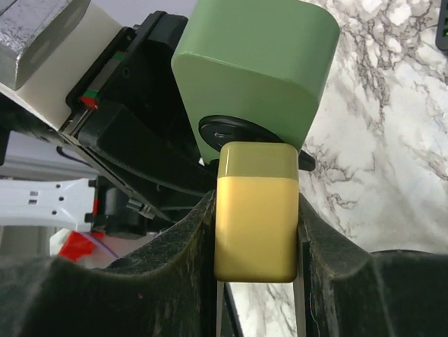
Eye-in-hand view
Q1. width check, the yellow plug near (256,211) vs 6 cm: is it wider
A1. no

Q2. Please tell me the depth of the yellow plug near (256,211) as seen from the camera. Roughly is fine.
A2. approximately 11 cm

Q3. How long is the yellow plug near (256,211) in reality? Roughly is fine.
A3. approximately 5 cm

